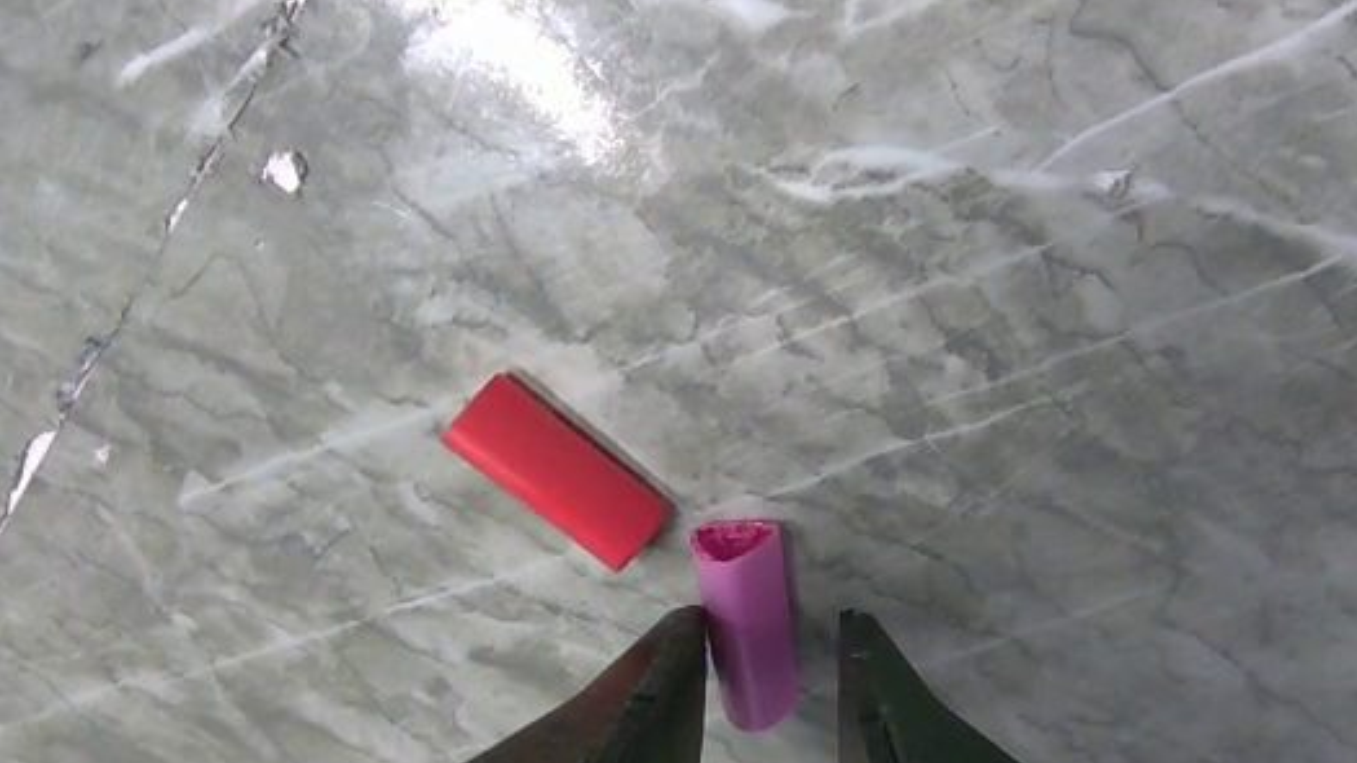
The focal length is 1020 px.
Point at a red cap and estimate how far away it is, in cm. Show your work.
Location: (510, 435)
Edges: (471, 403), (647, 544)
Size in pixels = √((647 - 471)² + (544 - 403)²) = 226 px
True size ≈ 3.0 cm
Depth = focal length × true size / size in pixels = 1020 × 3.0 / 226 = 13.5 cm
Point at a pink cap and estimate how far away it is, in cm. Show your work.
Location: (735, 552)
Edges: (734, 521), (759, 730)
Size in pixels = √((759 - 734)² + (730 - 521)²) = 210 px
True size ≈ 3.2 cm
Depth = focal length × true size / size in pixels = 1020 × 3.2 / 210 = 15.5 cm
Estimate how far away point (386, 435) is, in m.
0.15
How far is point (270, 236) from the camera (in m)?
0.14
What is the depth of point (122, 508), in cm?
16.3
